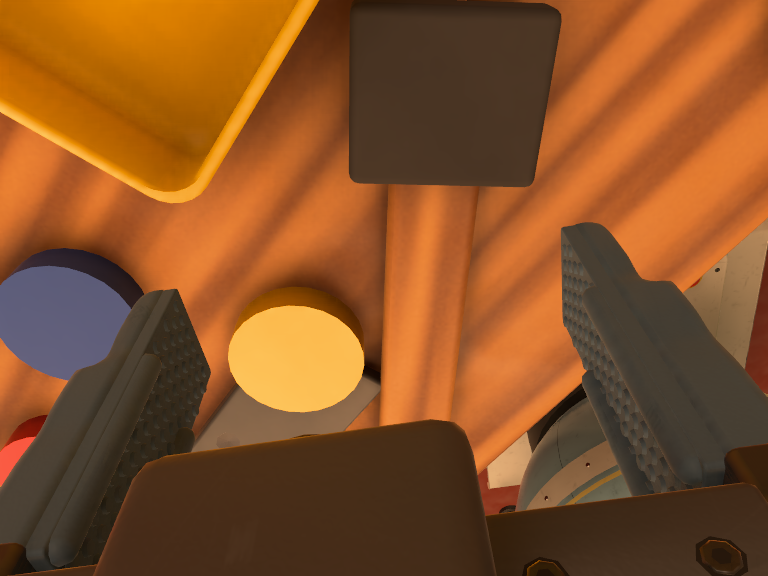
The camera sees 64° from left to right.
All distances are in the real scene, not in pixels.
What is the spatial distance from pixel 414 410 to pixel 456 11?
0.501 feet

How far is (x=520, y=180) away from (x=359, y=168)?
0.048 m

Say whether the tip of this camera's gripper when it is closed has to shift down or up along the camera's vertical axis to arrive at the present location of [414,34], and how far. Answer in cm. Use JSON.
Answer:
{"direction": "up", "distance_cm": 7.0}

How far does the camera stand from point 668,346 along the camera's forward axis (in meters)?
0.104

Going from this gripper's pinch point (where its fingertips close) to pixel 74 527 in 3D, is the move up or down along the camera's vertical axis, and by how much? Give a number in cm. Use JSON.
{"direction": "down", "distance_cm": 3.3}

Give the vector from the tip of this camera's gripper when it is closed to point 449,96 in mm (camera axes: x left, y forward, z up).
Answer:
(-21, 11, 57)

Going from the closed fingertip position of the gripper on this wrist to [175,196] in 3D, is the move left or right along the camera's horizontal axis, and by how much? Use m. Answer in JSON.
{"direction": "left", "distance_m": 0.055}

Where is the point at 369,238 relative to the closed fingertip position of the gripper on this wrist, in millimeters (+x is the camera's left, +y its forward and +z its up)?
(3, 65, 22)

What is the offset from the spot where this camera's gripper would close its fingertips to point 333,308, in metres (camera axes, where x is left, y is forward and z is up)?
(0.016, 0.071, -0.004)

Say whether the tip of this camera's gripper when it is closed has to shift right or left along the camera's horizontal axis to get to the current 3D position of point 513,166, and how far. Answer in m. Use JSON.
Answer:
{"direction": "right", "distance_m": 0.041}

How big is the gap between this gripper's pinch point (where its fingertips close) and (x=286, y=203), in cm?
7.4

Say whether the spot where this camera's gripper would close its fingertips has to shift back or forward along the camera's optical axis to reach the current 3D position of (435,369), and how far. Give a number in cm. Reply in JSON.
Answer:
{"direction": "forward", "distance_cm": 8.2}

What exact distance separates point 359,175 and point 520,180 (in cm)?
4.8

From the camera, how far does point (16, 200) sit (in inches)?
8.37

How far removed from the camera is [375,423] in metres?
0.272

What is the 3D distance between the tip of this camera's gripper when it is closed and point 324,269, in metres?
0.075

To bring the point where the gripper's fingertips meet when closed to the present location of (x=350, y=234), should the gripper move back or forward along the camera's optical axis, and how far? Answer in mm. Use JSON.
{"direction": "forward", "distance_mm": 64}

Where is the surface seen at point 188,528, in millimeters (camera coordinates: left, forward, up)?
(16, 49, -19)

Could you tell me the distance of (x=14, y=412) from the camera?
0.865 ft

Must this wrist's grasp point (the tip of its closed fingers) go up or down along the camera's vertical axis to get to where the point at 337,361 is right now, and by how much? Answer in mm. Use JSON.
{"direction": "down", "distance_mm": 24}
